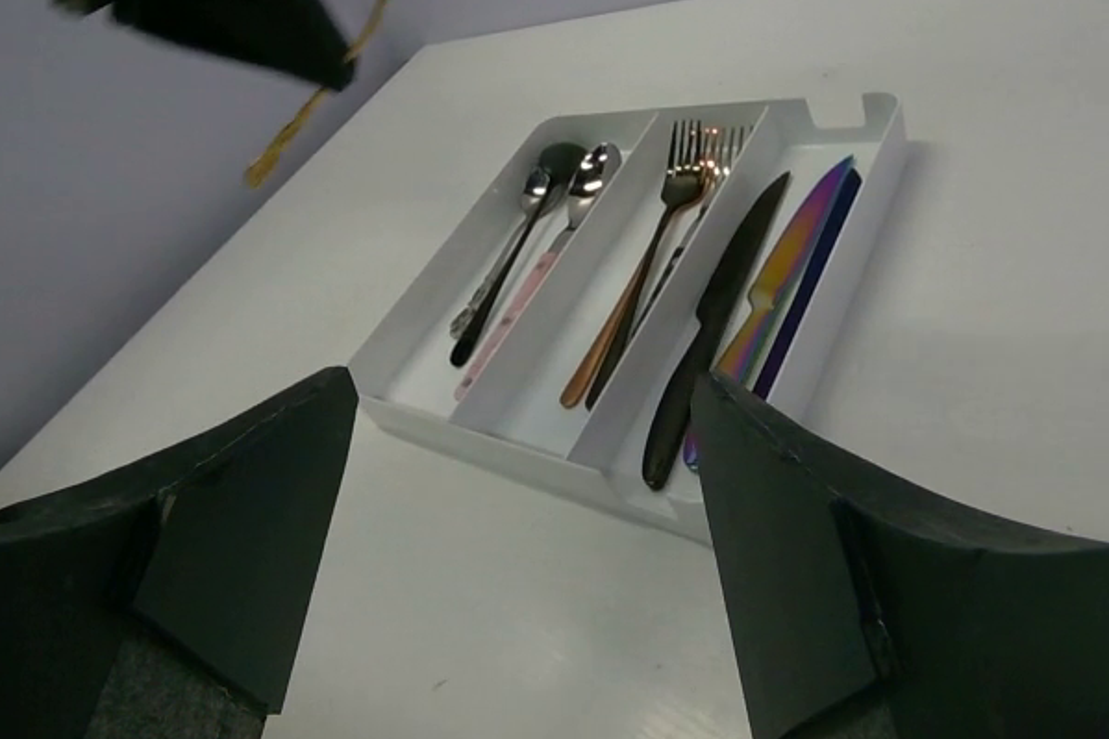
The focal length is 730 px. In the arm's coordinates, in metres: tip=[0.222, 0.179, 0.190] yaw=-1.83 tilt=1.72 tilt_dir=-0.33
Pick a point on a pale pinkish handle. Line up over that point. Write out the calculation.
Pale pinkish handle: at (541, 273)
Spot straight below the gripper: (766, 697)
Offset right in the picture: about -0.083 m
Offset up in the picture: about 0.263 m
Picture right, in the arm's axes = (cos(yaw), sin(yaw)) = (cos(-1.83), sin(-1.83)) = (-0.256, -0.967)
Picture up, in the arm's axes = (-sin(yaw), cos(yaw)) = (0.967, -0.256)
Move = offset right * picture right + offset up * picture up = -0.083 * (-0.256, -0.967) + 0.263 * (0.967, -0.256) = (0.276, 0.013) m
Target = tip + move = (0.222, 0.179) + (0.276, 0.013) = (0.498, 0.192) m
Distance to move = sqrt(0.276^2 + 0.013^2) = 0.276 m
Lined up before the move (within 0.02 m)? 0.276 >= 0.02, so no
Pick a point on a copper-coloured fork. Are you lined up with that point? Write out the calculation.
Copper-coloured fork: at (634, 291)
Spot straight below the gripper: (766, 697)
Offset right in the picture: about -0.025 m
Offset up in the picture: about 0.219 m
Picture right, in the arm's axes = (cos(yaw), sin(yaw)) = (cos(-1.83), sin(-1.83)) = (-0.256, -0.967)
Picture up, in the arm's axes = (-sin(yaw), cos(yaw)) = (0.967, -0.256)
Move = offset right * picture right + offset up * picture up = -0.025 * (-0.256, -0.967) + 0.219 * (0.967, -0.256) = (0.218, -0.032) m
Target = tip + move = (0.222, 0.179) + (0.218, -0.032) = (0.440, 0.147) m
Distance to move = sqrt(0.218^2 + (-0.032)^2) = 0.220 m
Lined up (within 0.02 m)? 0.220 >= 0.02, so no
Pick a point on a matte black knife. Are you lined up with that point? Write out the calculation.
Matte black knife: at (717, 319)
Spot straight below the gripper: (766, 697)
Offset right in the picture: about 0.017 m (measured parallel to the ground, though from here the point appears left of the landing spot)
Offset up in the picture: about 0.177 m
Picture right, in the arm's axes = (cos(yaw), sin(yaw)) = (cos(-1.83), sin(-1.83)) = (-0.256, -0.967)
Picture up, in the arm's axes = (-sin(yaw), cos(yaw)) = (0.967, -0.256)
Move = offset right * picture right + offset up * picture up = 0.017 * (-0.256, -0.967) + 0.177 * (0.967, -0.256) = (0.167, -0.062) m
Target = tip + move = (0.222, 0.179) + (0.167, -0.062) = (0.389, 0.117) m
Distance to move = sqrt(0.167^2 + (-0.062)^2) = 0.178 m
Lined up (within 0.02 m)? 0.178 >= 0.02, so no
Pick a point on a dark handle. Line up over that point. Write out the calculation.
Dark handle: at (504, 273)
Spot straight below the gripper: (766, 697)
Offset right in the picture: about -0.114 m
Offset up in the picture: about 0.284 m
Picture right, in the arm's axes = (cos(yaw), sin(yaw)) = (cos(-1.83), sin(-1.83)) = (-0.256, -0.967)
Picture up, in the arm's axes = (-sin(yaw), cos(yaw)) = (0.967, -0.256)
Move = offset right * picture right + offset up * picture up = -0.114 * (-0.256, -0.967) + 0.284 * (0.967, -0.256) = (0.304, 0.038) m
Target = tip + move = (0.222, 0.179) + (0.304, 0.038) = (0.526, 0.217) m
Distance to move = sqrt(0.304^2 + 0.038^2) = 0.306 m
Lined up before the move (within 0.02 m)? 0.306 >= 0.02, so no
